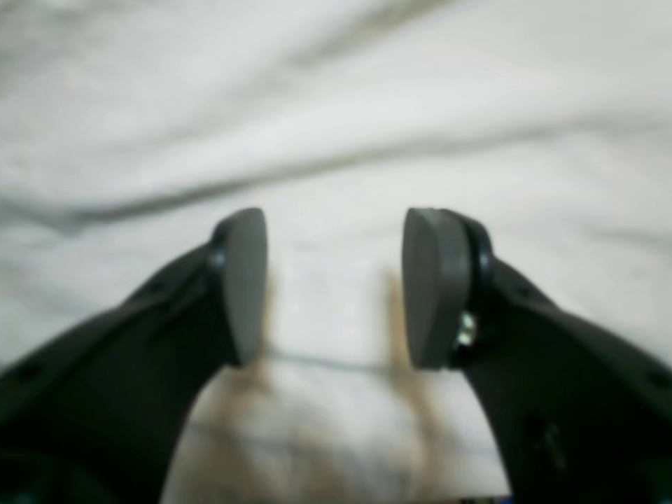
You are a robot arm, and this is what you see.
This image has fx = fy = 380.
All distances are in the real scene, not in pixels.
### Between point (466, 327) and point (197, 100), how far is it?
4.7 in

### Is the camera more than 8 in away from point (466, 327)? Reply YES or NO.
NO

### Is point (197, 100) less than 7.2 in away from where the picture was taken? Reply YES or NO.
YES

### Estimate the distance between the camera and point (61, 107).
5.3 in

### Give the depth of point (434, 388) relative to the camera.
6.3 in

